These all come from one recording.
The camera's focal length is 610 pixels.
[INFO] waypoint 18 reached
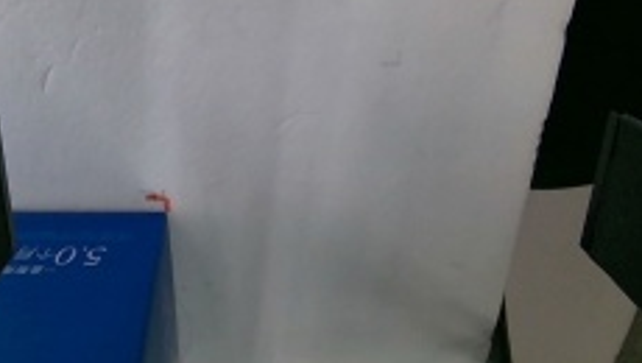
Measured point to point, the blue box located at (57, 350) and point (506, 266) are 0.186m apart.
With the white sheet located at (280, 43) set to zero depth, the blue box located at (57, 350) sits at -0.038m.
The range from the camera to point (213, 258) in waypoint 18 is 0.251m.
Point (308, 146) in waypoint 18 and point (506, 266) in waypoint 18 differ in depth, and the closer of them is point (308, 146) in waypoint 18.
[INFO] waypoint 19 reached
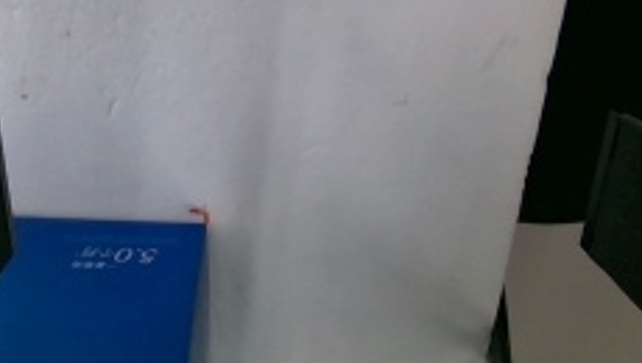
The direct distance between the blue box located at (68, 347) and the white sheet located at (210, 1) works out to 0.139m.
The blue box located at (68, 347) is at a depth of 0.201m.
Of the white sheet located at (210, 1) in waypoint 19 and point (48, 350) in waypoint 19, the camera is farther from the white sheet located at (210, 1) in waypoint 19.
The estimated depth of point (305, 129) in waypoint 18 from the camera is 0.227m.
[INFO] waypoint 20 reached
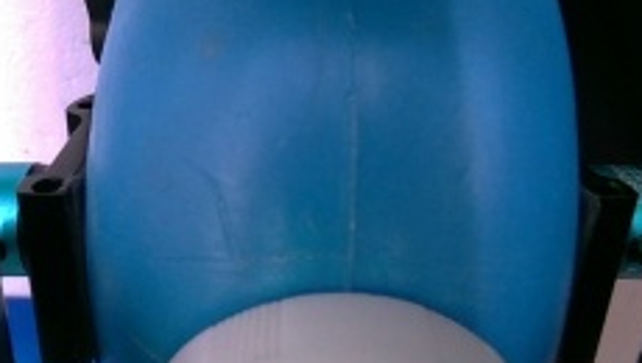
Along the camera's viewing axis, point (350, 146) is 0.067m out.
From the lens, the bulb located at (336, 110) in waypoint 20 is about 0.066m away.
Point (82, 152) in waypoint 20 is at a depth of 0.088m.
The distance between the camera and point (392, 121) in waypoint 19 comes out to 0.267m.
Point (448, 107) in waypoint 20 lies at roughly 0.068m from the camera.
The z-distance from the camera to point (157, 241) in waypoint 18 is 0.219m.
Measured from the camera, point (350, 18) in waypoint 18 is 0.208m away.
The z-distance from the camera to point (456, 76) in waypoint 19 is 0.261m.
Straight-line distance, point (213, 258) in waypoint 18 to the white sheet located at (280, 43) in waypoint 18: 0.096m.
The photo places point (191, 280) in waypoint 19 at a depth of 0.240m.
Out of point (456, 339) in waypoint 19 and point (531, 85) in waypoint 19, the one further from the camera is point (456, 339) in waypoint 19.
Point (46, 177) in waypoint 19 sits 0.261m from the camera.
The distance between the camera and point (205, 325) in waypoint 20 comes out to 0.068m.
